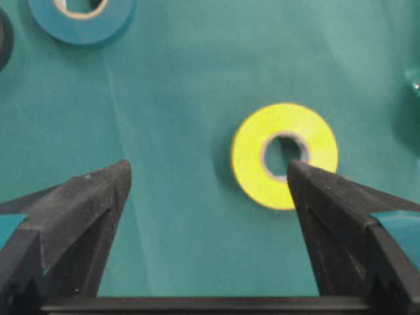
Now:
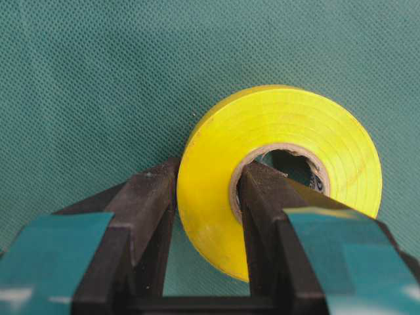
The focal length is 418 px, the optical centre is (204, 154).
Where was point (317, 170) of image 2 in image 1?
moved
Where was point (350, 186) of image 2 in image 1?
moved
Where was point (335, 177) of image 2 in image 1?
moved
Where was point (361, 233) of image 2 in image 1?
on the gripper
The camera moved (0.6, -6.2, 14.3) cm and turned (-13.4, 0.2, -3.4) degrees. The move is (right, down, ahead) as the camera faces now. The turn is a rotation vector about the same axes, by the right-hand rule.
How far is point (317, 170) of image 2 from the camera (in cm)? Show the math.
Match in image 1: it moved, so can't triangulate
Estimated depth ~ 12.9 cm
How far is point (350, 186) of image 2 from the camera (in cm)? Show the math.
Match in image 1: it moved, so can't triangulate
Estimated depth ~ 13.0 cm
